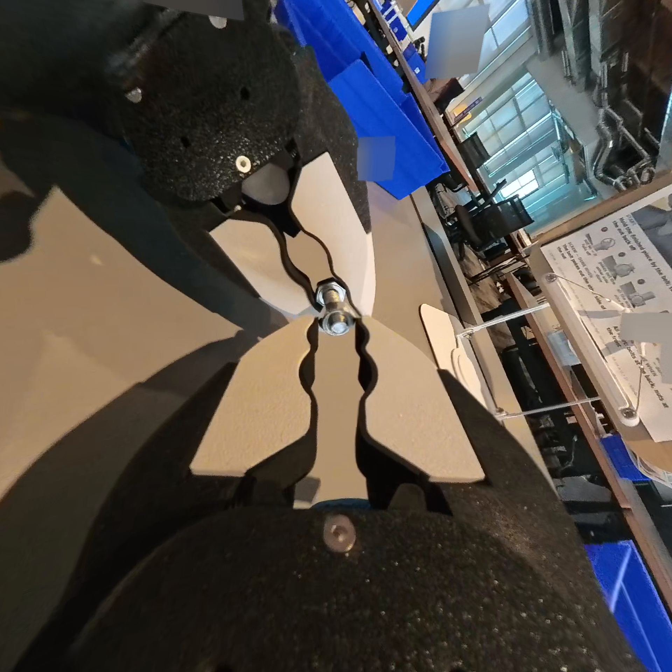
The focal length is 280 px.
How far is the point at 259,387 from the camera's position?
0.281ft

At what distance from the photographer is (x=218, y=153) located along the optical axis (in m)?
0.115

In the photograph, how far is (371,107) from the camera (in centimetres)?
37.3

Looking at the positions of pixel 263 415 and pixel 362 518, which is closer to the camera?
pixel 362 518

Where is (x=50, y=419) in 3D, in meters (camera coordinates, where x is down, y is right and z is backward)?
(0.033, -0.112, -0.111)

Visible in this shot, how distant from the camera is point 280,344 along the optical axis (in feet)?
0.345

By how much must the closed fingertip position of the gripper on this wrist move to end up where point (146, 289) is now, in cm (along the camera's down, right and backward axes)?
(-1.7, -10.6, -1.2)

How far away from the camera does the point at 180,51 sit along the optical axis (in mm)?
99

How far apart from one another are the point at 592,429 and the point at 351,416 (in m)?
1.715

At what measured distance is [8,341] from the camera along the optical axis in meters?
0.111

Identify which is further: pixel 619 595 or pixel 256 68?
pixel 619 595

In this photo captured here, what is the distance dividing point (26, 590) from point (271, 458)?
0.104m

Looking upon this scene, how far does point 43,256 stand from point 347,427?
20.3 centimetres

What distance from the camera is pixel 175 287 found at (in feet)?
0.552

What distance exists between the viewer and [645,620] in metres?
0.299

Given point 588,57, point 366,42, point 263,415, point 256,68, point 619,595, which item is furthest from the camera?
point 588,57

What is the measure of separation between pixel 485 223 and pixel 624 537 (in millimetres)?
3127

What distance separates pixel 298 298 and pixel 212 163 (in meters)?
0.071

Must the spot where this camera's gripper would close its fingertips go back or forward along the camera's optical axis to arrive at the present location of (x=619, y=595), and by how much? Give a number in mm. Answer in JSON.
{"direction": "forward", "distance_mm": 170}

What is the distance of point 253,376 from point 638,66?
7.108 metres

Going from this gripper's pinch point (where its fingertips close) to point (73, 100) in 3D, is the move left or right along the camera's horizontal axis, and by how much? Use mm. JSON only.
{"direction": "left", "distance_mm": 51}

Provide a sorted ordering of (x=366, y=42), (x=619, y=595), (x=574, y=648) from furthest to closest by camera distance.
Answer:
(x=366, y=42)
(x=619, y=595)
(x=574, y=648)

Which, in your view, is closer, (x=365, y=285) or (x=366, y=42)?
(x=365, y=285)

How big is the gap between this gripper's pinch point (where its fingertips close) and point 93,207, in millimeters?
147

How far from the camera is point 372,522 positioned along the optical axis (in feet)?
0.170

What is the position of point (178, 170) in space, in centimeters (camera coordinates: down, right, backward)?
(-6.8, -6.5, -11.7)

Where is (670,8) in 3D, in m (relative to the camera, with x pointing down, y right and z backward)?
(-3.640, 3.726, -3.138)
